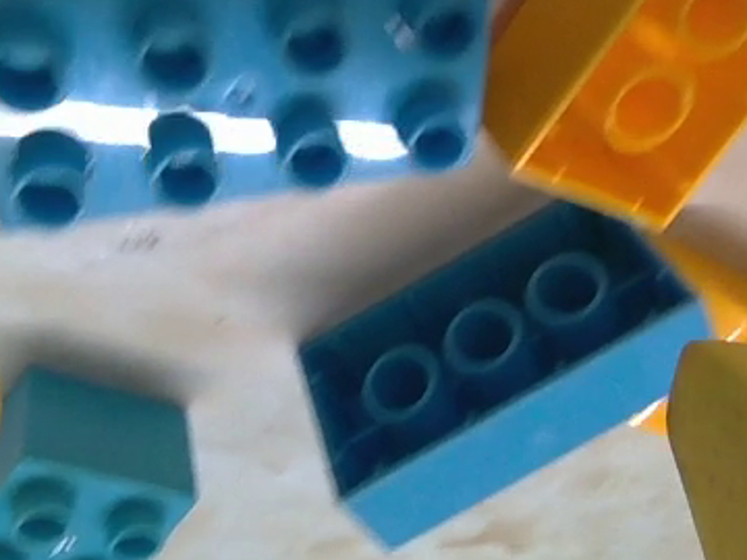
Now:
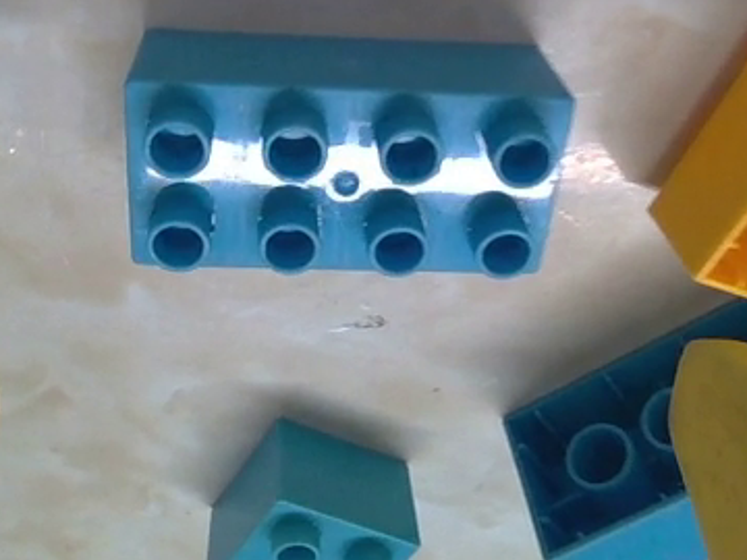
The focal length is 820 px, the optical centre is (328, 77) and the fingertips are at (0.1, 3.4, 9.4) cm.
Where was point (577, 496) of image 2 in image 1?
[376, 428]
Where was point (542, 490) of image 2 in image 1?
[338, 425]
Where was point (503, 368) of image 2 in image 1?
[296, 290]
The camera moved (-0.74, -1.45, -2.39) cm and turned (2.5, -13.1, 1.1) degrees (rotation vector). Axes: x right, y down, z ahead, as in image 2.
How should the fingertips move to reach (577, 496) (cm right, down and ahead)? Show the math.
Match in image 1: (376, 428)
Lens distortion: small, but the parallax is too slight for a reliable depth
Depth ≈ 14.9 cm
Right of the camera = (x − centre x) × depth ÷ focal length = (577 − 328) × 14.9 ÷ 820 = 4.5 cm
Down from the camera = (y − centre y) × depth ÷ focal length = (496 − 77) × 14.9 ÷ 820 = 7.6 cm
Offset = (right, down, depth) − fingertips = (4.5, 7.6, 14.9) − (0.1, 3.4, 9.4) = (4.4, 4.2, 5.5) cm
Would the fingertips close on that exact spot? no
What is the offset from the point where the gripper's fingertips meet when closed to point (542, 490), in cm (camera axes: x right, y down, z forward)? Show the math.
Match in image 1: (338, 425)
Lens distortion: small, but the parallax is too slight for a reliable depth
Depth ≈ 15.3 cm
Right of the camera = (x − centre x) × depth ÷ focal length = (542 − 328) × 15.3 ÷ 820 = 4.0 cm
Down from the camera = (y − centre y) × depth ÷ focal length = (490 − 77) × 15.3 ÷ 820 = 7.7 cm
Offset = (right, down, depth) − fingertips = (4.0, 7.7, 15.3) − (0.1, 3.4, 9.4) = (3.9, 4.3, 5.9) cm
Would the fingertips close on that exact spot? no
